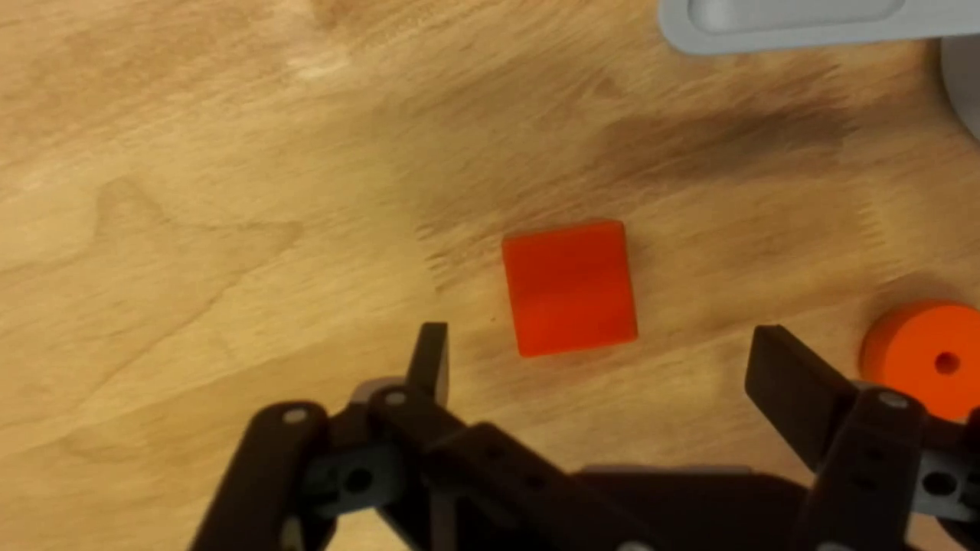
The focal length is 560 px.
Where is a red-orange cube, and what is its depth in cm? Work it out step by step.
Pixel: (566, 265)
Edges: (561, 229), (581, 349)
Apparent size = √((581 − 561)² + (349 − 229)²) = 122 px
Real size ≈ 3.3 cm
Depth = focal length × real size / apparent size = 560 × 3.3 / 122 = 15.1 cm
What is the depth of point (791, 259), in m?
0.174
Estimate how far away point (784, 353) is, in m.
0.140
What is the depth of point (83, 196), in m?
0.178
